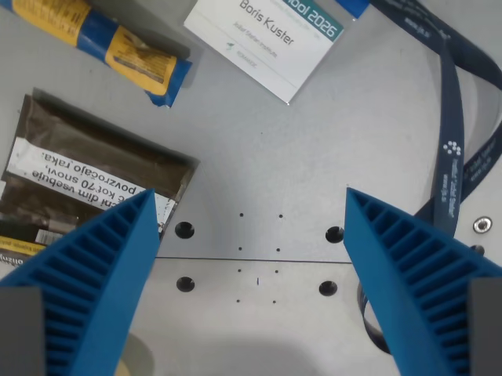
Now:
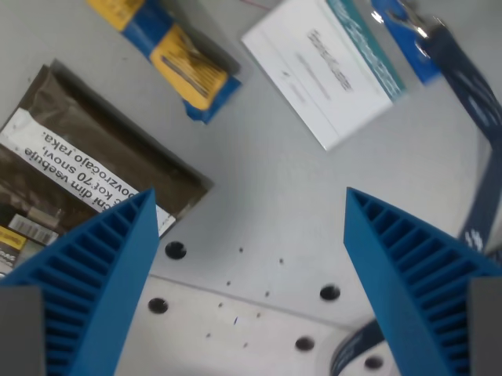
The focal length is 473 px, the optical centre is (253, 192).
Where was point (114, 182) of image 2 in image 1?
[113, 182]
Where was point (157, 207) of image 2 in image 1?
[155, 194]
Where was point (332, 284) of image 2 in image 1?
[335, 228]
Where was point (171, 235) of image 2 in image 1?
[176, 217]
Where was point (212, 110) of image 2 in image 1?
[172, 94]
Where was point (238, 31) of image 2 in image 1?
[178, 19]
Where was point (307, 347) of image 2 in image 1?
[331, 291]
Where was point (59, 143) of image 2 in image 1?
[57, 159]
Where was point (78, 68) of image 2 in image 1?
[54, 90]
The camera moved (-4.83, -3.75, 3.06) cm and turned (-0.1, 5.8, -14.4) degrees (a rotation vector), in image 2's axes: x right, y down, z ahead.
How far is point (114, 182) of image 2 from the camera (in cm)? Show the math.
In image 1: (113, 182)
Lens distortion: small
Corrected for the turn = (113, 182) rotated by (0.1, -5.8, 14.4) degrees = (67, 139)
Parallax in x = 67 - 114 = -47 px
Pixels from centre = 67 - 253 = -186 px
Depth = (focal length * move right - pixels from centre * move ahead) / parallax = (473 * (-4.83) - (-186) * 3.06) / (-47) = (-2284.59 - (-569.16)) / (-47) = -1715.43 / (-47) = 36.5 cm
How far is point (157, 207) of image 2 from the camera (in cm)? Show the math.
In image 1: (155, 194)
Lens distortion: small
Corrected for the turn = (155, 194) rotated by (0.1, -5.8, 14.4) degrees = (107, 162)
Parallax in x = 107 - 157 = -50 px
Pixels from centre = 107 - 253 = -146 px
Depth = (focal length * move right - pixels from centre * move ahead) / parallax = (473 * (-4.83) - (-146) * 3.06) / (-50) = (-2284.59 - (-446.76)) / (-50) = -1837.83 / (-50) = 36.8 cm
